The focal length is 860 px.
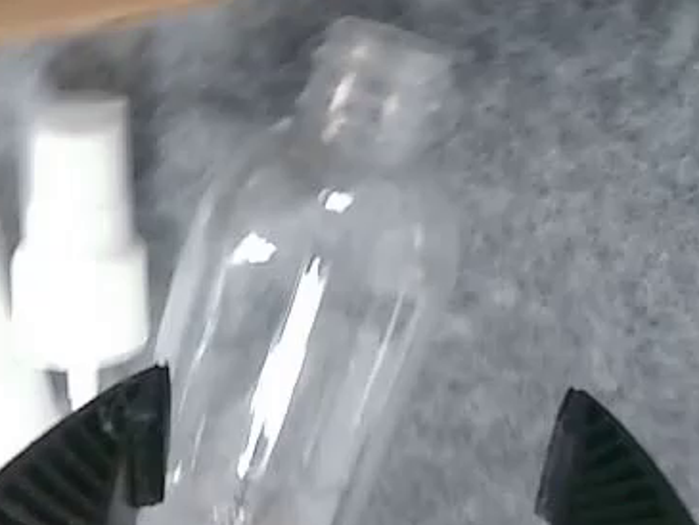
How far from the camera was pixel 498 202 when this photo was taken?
158 mm

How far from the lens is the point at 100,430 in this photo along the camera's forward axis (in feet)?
0.365

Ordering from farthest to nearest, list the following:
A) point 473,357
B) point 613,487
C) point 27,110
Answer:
point 473,357
point 27,110
point 613,487

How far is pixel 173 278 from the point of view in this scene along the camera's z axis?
160mm

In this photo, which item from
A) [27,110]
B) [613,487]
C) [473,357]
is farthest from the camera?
[473,357]

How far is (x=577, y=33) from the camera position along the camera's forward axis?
147 mm

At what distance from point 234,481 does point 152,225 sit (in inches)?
2.31

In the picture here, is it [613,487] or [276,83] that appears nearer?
[613,487]

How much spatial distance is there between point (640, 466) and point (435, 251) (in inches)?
2.37

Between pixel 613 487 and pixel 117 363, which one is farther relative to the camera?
pixel 117 363

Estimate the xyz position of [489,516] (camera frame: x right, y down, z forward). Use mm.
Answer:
(29, 53, 186)

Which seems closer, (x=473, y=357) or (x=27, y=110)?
(x=27, y=110)

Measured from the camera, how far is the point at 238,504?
0.181 m

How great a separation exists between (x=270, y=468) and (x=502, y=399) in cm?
4.9

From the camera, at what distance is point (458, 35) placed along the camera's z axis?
0.477 ft

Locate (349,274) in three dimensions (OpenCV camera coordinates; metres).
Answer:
(0.000, 0.002, 0.162)

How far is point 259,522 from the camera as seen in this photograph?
183mm

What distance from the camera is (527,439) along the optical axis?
179mm

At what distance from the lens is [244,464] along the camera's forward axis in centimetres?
17.7

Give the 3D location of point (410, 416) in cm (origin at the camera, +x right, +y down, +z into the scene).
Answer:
(1.2, 3.1, 17.5)

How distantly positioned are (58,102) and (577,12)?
8.7cm

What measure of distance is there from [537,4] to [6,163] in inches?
3.73

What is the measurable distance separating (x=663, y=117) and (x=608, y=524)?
0.079 m
